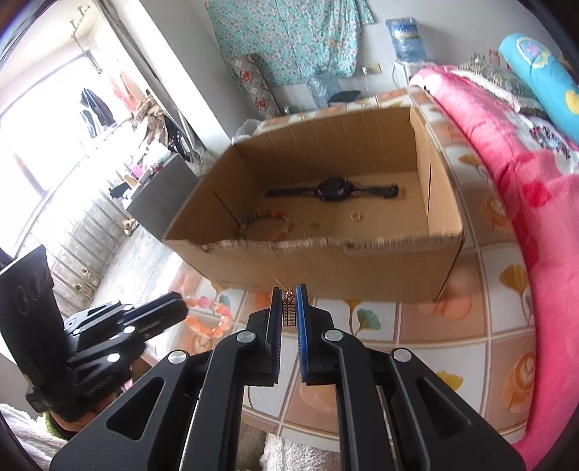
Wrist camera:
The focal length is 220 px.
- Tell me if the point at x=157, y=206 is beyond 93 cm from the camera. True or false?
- True
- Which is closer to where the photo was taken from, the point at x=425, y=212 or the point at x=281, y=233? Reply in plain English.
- The point at x=425, y=212.
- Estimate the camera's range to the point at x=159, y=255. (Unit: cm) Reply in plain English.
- The depth is 142.0 cm.
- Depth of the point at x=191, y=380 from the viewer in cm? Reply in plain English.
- The point at x=191, y=380 sits about 6.3 cm away.
